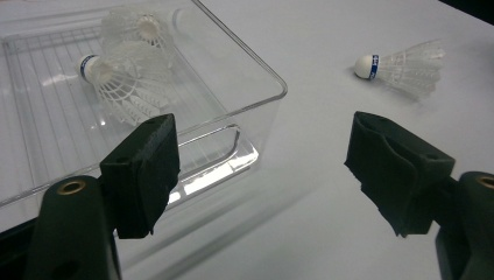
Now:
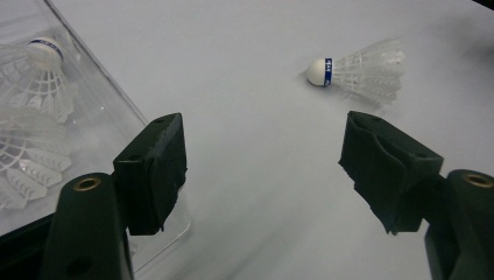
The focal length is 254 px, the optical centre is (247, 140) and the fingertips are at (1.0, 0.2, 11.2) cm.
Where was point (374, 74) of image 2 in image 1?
[416, 68]
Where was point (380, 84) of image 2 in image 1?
[421, 77]
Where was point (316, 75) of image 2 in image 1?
[363, 68]
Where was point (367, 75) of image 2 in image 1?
[409, 69]
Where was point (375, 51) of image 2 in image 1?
[418, 49]
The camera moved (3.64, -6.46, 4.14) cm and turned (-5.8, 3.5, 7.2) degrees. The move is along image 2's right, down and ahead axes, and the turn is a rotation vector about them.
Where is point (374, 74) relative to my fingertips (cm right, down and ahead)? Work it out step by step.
Match in image 1: (416, 68)
Lens distortion: small
With the camera's turn undone = (416, 68) rotated by (5.8, -3.5, -7.2) degrees = (389, 23)
Shift in y = 23 − 74 = -51 px
Pixels from centre = 23 − 140 = -117 px
Depth = (focal length × move down − pixels from centre × move ahead) ÷ shift = (254 × (-6.46) − (-117) × 4.14) ÷ (-51) = (-1640.84 − (-484.38)) ÷ (-51) = -1156.46 ÷ (-51) = 22.7 cm
Right of the camera ≈ 11.5 cm
Down from the camera ≈ -6.0 cm
From the fingertips = (right, down, depth) − fingertips = (11.5, -6.0, 22.7) − (1.0, 0.2, 11.2) = (10.5, -6.2, 11.5) cm
Between the fingers? no
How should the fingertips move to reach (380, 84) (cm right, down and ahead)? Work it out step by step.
Match in image 1: (421, 77)
Lens distortion: small
With the camera's turn undone = (421, 77) rotated by (5.8, -3.5, -7.2) degrees = (394, 31)
Shift in y = 31 − 84 = -53 px
Pixels from centre = 31 − 140 = -109 px
Depth = (focal length × move down − pixels from centre × move ahead) ÷ shift = (254 × (-6.46) − (-109) × 4.14) ÷ (-53) = (-1640.84 − (-451.26)) ÷ (-53) = -1189.58 ÷ (-53) = 22.4 cm
Right of the camera = (x − centre x) × depth ÷ focal length = (380 − 247) × 22.4 ÷ 254 = 11.7 cm
Down from the camera = (y − centre y) × depth ÷ focal length = (84 − 140) × 22.4 ÷ 254 = -4.9 cm
From the fingertips = (right, down, depth) − fingertips = (11.7, -4.9, 22.4) − (1.0, 0.2, 11.2) = (10.7, -5.1, 11.2) cm
Between the fingers? no
